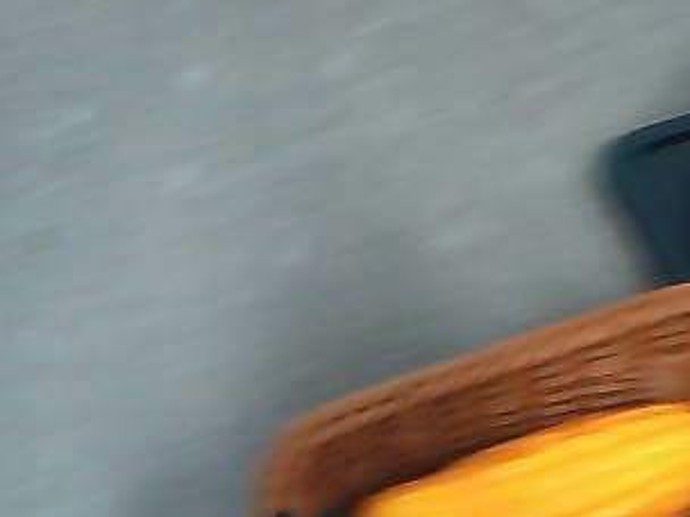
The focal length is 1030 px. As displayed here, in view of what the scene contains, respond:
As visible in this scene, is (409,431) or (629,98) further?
(629,98)

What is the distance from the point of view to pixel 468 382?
36.5 centimetres

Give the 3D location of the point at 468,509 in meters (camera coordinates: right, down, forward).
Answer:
(0.040, 0.082, 0.336)

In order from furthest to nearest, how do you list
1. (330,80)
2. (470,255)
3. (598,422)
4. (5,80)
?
(5,80) → (330,80) → (470,255) → (598,422)

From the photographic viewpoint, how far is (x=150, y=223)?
522mm

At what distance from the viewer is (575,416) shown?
0.380 meters

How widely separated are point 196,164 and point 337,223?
3.54 inches

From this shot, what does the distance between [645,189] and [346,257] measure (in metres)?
0.142

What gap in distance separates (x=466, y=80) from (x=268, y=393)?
0.208m

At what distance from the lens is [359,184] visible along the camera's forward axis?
516 mm

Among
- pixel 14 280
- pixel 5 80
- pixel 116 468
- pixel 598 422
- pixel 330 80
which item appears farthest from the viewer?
pixel 5 80

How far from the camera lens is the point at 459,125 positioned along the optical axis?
53.0cm

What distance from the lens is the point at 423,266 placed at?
1.573ft

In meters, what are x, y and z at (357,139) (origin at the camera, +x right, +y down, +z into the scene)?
(0.006, -0.062, 0.535)

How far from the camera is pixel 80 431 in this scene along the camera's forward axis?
1.483ft

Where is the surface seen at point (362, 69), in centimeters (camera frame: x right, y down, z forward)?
(0.9, -10.4, 56.9)

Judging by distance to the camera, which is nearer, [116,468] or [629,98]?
[116,468]

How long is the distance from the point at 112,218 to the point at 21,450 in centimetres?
13.2

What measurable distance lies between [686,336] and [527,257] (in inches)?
4.30

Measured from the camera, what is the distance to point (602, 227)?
18.80 inches

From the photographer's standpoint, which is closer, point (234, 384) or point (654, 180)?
point (234, 384)

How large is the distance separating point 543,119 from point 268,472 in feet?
0.847

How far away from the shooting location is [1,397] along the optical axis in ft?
1.540
